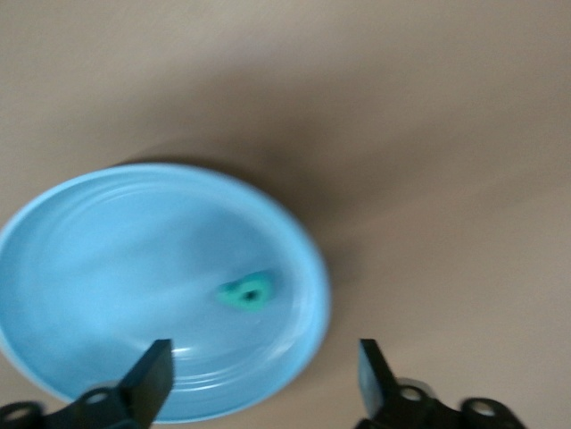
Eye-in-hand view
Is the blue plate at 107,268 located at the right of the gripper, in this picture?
No
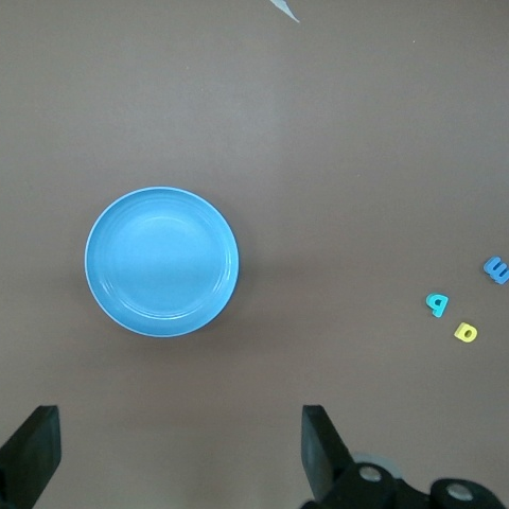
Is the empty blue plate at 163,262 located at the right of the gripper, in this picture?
No
